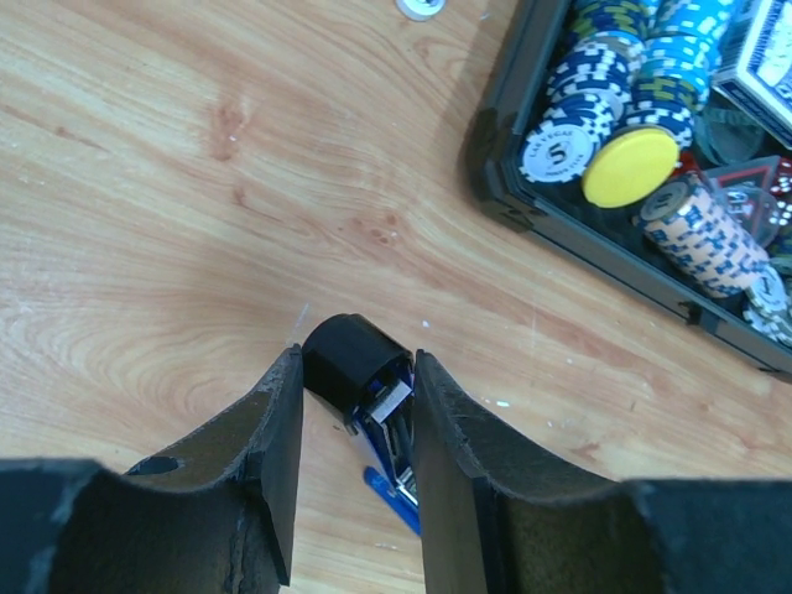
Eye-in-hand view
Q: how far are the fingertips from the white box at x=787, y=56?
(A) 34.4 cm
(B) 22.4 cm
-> A
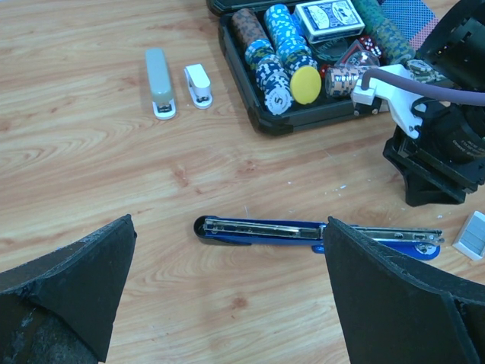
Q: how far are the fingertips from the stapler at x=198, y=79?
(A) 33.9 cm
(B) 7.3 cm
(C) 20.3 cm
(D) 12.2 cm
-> A
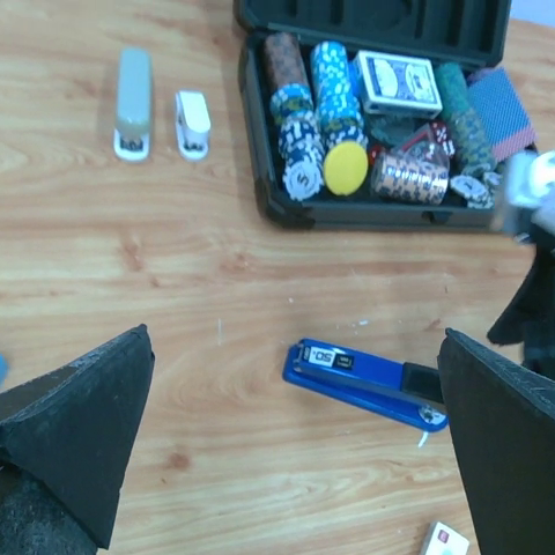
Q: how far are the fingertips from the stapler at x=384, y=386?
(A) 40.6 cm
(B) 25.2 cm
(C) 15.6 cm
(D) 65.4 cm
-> B
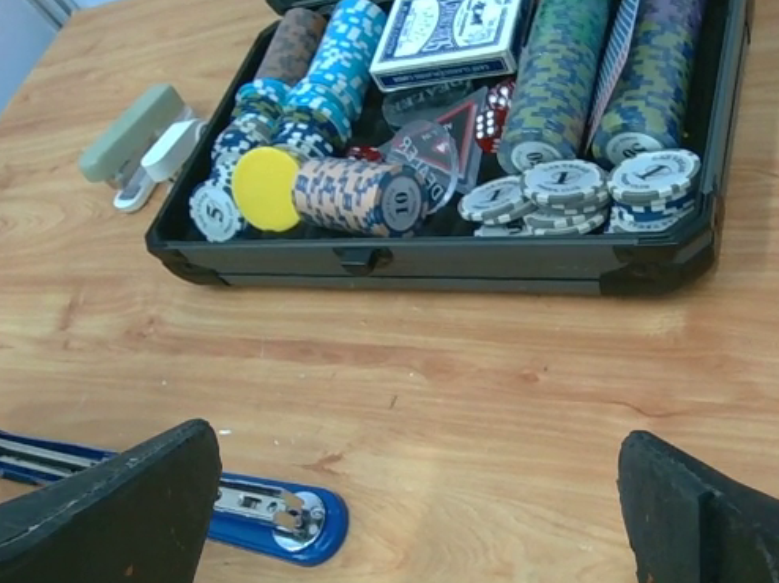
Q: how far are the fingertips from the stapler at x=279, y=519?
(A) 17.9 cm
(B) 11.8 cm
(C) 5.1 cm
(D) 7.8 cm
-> A
